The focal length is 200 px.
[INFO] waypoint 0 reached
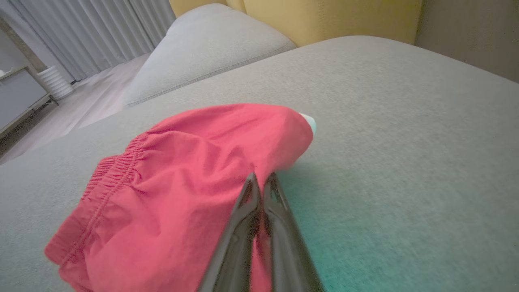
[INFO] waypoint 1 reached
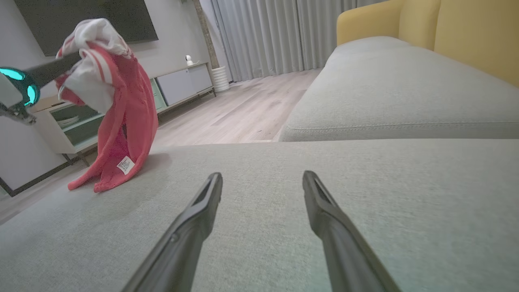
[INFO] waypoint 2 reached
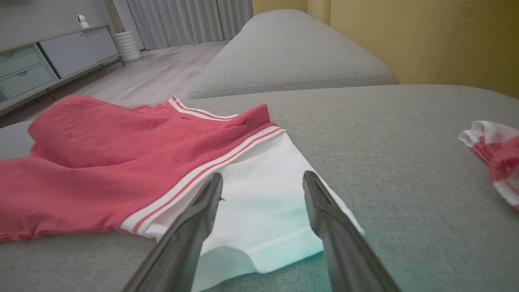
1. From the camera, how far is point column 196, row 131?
About 228 millimeters.
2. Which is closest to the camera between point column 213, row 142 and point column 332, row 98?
Point column 213, row 142.
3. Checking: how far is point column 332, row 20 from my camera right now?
About 1168 millimeters.
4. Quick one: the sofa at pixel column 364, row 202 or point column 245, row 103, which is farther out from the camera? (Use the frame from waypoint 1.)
Point column 245, row 103.
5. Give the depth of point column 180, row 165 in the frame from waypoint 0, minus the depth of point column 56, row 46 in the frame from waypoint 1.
-1411 millimeters.
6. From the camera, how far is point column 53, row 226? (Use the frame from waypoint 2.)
About 143 millimeters.
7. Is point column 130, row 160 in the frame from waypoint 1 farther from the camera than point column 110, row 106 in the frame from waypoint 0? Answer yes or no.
No.
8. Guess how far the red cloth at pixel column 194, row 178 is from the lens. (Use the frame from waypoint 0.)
About 117 millimeters.
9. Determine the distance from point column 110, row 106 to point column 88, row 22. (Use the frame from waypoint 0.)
About 2231 millimeters.
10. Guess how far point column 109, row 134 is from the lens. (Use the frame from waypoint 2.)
About 217 millimeters.
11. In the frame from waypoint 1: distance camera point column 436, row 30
About 1038 millimeters.
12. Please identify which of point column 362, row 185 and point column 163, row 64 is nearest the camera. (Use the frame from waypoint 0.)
Point column 362, row 185.
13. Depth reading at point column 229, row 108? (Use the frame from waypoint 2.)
About 289 millimeters.
